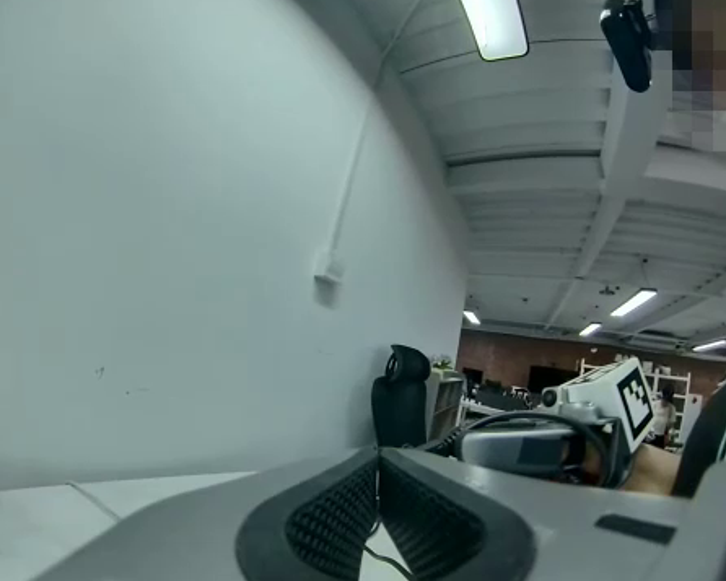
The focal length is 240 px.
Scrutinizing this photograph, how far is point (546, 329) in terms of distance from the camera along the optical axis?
167.25 inches

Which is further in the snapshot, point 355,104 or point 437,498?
point 355,104

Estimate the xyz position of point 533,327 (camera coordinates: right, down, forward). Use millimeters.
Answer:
(3475, 683, 4319)

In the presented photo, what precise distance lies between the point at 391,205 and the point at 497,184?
101.5cm

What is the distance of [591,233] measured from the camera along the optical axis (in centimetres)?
188.4

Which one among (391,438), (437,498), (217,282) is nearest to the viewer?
(437,498)

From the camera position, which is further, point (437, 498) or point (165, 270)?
point (165, 270)

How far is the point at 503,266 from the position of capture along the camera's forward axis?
3.106 meters

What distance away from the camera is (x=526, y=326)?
437.8 cm

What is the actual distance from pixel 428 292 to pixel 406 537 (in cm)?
157.1

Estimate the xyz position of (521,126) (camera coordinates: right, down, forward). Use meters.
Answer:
(0.983, -1.098, 1.282)

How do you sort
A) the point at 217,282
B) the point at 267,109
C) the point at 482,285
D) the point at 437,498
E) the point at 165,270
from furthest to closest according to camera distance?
the point at 482,285
the point at 267,109
the point at 217,282
the point at 165,270
the point at 437,498

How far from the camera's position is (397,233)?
1.216 meters

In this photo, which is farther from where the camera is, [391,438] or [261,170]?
[391,438]

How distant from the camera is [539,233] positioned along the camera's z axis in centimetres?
234.6

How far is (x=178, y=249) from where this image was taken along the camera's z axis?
1.506ft

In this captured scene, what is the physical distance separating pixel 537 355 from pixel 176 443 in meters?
5.706

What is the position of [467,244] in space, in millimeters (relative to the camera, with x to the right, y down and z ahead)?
(1112, -510, 2501)

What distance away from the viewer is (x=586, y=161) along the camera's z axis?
4.038 feet

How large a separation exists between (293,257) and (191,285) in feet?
0.970

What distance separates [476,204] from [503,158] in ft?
2.260

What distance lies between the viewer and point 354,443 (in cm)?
94.0

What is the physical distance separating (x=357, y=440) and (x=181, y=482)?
29.72 inches
